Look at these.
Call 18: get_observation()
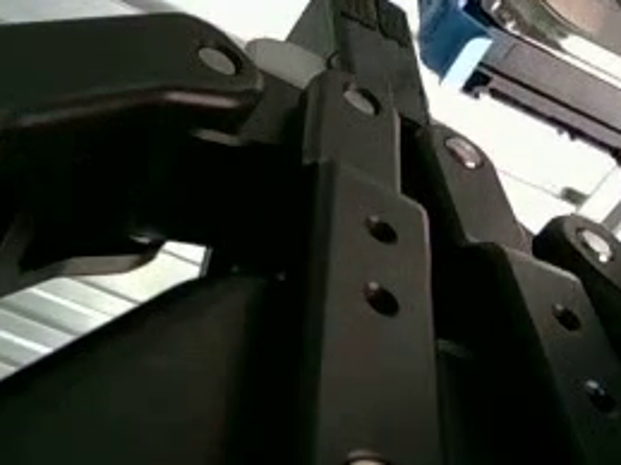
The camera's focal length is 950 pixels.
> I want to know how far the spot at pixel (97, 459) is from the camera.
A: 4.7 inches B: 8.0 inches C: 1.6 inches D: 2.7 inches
D
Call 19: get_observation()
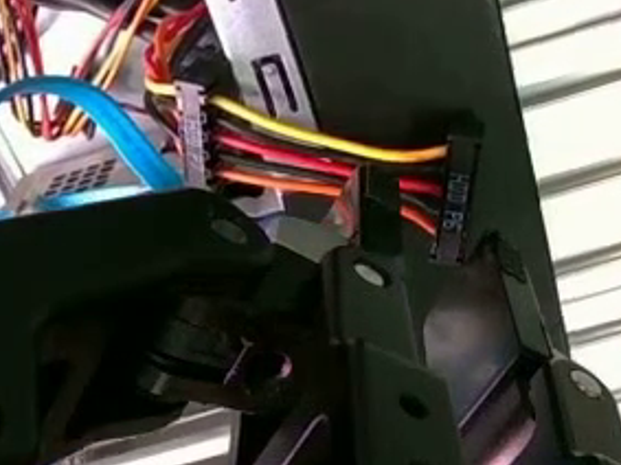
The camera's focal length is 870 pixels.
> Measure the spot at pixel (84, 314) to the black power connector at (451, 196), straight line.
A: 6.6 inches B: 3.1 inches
B
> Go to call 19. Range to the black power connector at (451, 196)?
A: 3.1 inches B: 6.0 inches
B
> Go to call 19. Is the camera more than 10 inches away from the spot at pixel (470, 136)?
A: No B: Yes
A
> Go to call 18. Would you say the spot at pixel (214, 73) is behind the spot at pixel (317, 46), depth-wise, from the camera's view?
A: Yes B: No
B
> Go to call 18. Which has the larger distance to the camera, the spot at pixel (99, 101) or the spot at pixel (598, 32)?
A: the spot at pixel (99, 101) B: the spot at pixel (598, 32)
B
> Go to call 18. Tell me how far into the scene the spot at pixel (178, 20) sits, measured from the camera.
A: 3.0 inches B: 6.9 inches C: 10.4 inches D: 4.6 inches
D
